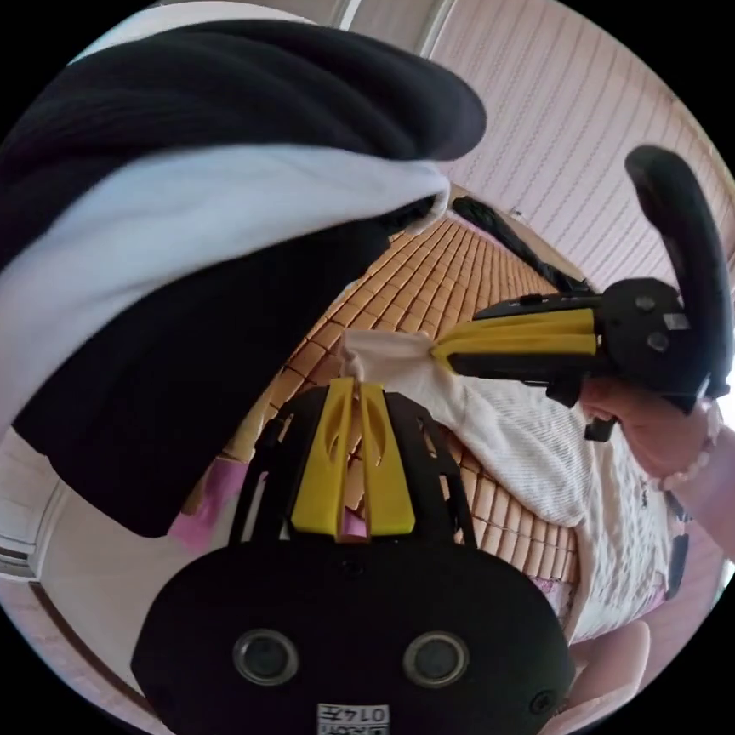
**Question:** Say which is nearer to the lens: the surface at (383, 556) or the surface at (276, 401).
**Answer:** the surface at (383, 556)

**Question:** If you measured from the camera, would the surface at (503, 415) or the surface at (249, 433) be closer?
**Answer:** the surface at (249, 433)

**Question:** Distance from camera: which is greater, the surface at (541, 471) or the surface at (519, 534)?
**Answer:** the surface at (541, 471)

**Question:** Let me know the depth of the surface at (507, 483).
**Answer:** about 11.3in

**Question:** Roughly how far is the surface at (519, 534) from the surface at (541, 471) in the actual scene?
**Answer:** about 4.5in

**Question:** Distance between the surface at (249, 433) and the surface at (503, 415) please
**Answer:** about 13.8in

**Question:** So how far is the surface at (276, 401) from the surface at (507, 483)?
**Answer:** about 13.0in

